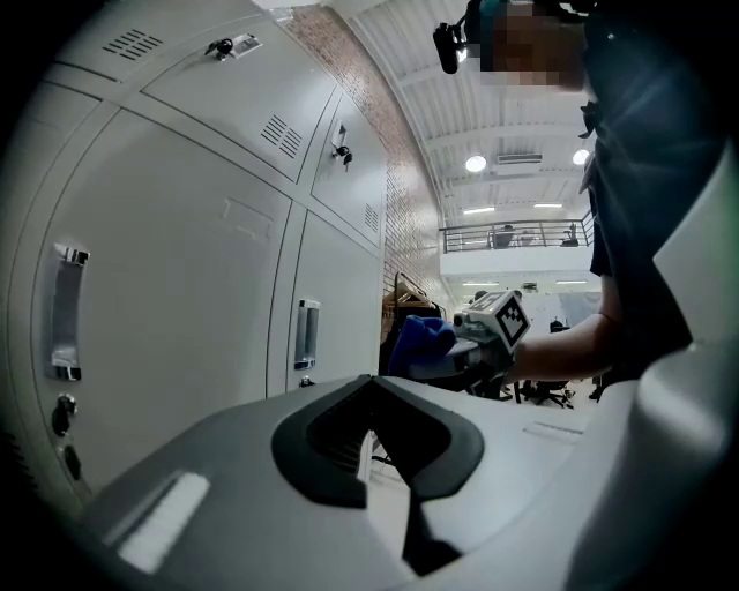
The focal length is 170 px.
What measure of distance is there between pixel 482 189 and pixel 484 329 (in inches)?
228.62

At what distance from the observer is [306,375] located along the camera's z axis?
246 millimetres

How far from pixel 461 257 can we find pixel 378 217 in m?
5.072

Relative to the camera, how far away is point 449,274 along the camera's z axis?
4780 mm

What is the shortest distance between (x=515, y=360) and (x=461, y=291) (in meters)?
5.500

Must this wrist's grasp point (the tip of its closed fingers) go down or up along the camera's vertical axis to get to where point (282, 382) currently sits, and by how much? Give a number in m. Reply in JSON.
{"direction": "down", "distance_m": 0.066}

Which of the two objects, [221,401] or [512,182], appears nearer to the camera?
[221,401]

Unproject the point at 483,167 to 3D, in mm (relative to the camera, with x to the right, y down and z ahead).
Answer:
(3004, -3382, 3552)

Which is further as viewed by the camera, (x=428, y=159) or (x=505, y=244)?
(x=505, y=244)

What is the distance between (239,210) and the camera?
165 mm

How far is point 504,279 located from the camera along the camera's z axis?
4.353 m

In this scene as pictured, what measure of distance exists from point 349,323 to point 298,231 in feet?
0.653

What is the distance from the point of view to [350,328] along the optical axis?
0.352 m

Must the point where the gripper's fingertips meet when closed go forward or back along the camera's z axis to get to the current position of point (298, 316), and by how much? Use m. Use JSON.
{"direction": "forward", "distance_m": 0.131}

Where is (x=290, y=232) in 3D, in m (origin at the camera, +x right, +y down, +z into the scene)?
(-0.116, -0.090, 0.231)

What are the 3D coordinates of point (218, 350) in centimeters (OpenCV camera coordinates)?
(-15.8, 5.8, 14.4)

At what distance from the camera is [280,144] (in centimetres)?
20.2

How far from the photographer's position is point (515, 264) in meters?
4.010

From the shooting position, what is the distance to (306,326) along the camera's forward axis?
0.831 ft

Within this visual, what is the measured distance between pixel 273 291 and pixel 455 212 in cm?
604.7

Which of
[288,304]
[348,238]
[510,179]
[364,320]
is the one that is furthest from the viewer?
[510,179]

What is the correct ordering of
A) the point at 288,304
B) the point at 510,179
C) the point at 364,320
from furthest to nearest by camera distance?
the point at 510,179, the point at 364,320, the point at 288,304

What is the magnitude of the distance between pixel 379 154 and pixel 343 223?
0.434 m

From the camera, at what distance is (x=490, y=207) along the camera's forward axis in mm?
4380

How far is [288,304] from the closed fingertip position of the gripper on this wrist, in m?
0.173

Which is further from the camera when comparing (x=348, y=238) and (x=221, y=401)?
(x=348, y=238)

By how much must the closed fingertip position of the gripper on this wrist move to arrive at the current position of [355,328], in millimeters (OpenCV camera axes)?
(-41, 19, 257)
